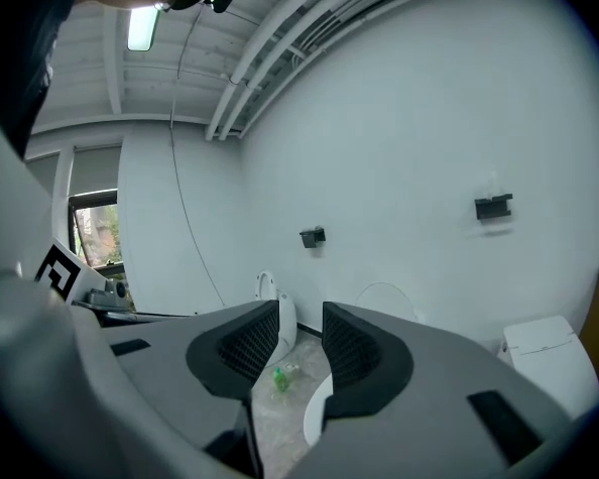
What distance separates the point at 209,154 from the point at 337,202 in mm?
1713

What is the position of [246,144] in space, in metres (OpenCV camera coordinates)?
(-0.686, -1.213, 1.705)

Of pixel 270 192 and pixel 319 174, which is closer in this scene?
pixel 319 174

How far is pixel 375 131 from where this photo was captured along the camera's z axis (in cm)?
72.2

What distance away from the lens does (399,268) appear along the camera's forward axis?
804mm

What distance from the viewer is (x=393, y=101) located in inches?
23.12

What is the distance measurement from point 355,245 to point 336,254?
175 mm

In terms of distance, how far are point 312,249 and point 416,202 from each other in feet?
2.725

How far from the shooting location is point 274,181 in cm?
143.7

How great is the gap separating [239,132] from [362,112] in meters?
1.668

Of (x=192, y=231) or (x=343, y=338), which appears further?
(x=192, y=231)

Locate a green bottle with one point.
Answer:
[279, 378]

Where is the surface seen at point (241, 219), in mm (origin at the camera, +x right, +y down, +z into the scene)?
(-729, -249, 1844)

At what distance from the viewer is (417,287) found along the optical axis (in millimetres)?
741

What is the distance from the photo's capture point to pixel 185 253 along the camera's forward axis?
4.694 feet

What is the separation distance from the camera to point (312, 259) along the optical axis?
128.7 centimetres

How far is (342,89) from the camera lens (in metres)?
0.763

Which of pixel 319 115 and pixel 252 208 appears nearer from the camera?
pixel 319 115
